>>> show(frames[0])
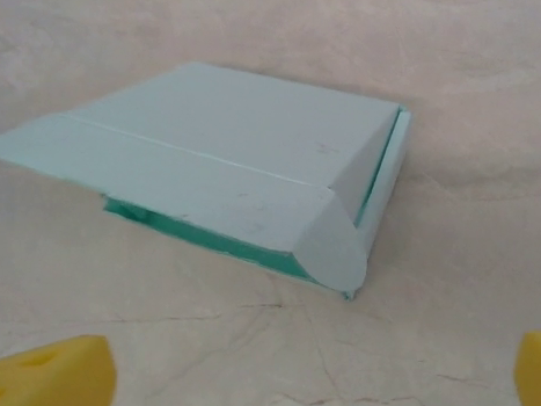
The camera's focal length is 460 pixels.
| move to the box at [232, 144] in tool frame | 3 centimetres to the left, then 0 centimetres up, then 12 centimetres forward |
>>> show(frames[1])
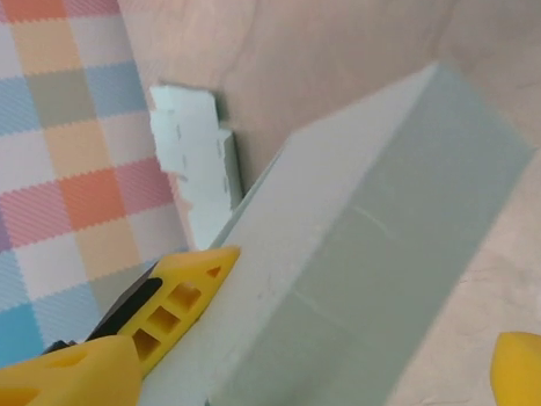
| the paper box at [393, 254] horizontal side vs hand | right |
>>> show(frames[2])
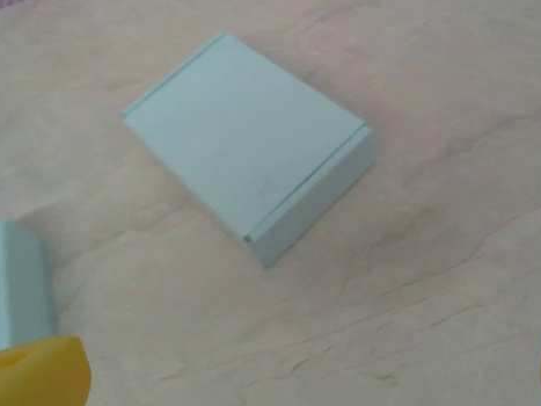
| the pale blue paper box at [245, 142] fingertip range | 21 centimetres |
